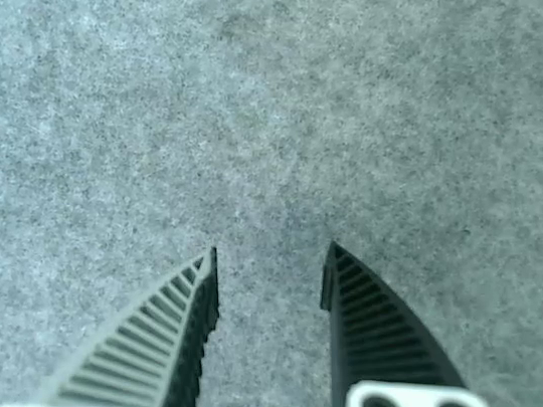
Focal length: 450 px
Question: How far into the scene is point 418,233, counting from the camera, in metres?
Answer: Looks like 0.165 m.

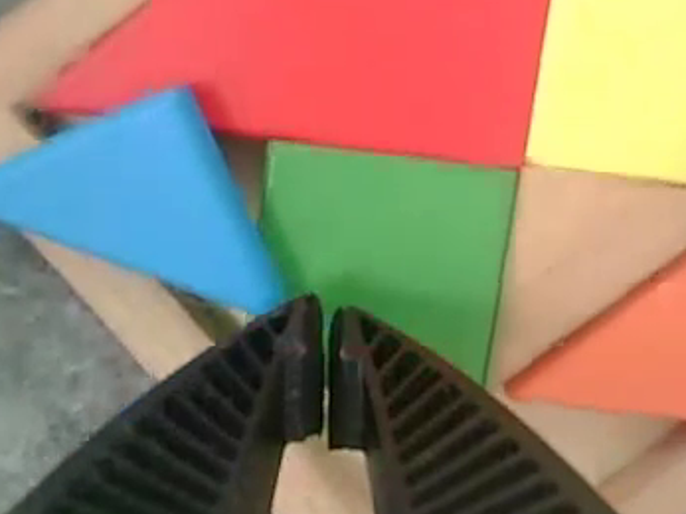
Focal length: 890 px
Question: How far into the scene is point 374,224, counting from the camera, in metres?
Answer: Looks like 0.127 m.

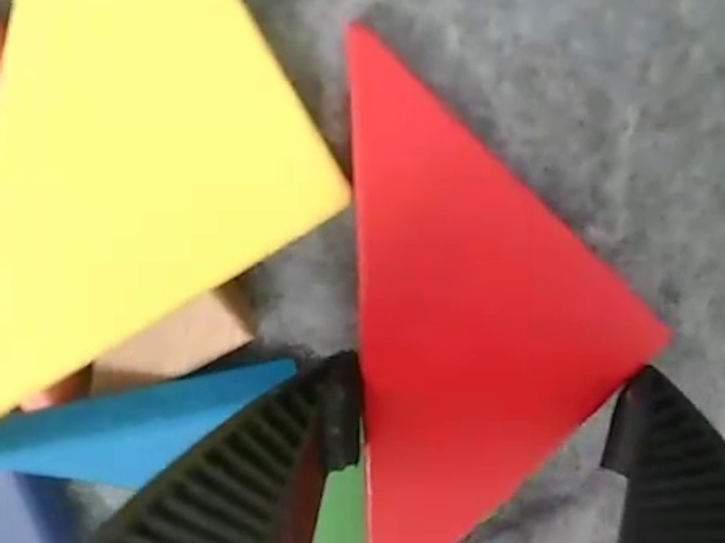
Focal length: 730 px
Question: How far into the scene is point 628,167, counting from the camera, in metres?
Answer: Looks like 0.113 m.

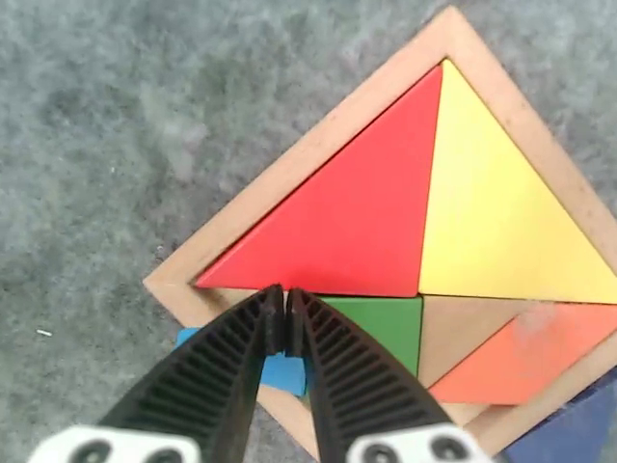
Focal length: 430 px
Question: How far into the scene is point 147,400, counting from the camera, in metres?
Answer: Looks like 0.083 m.

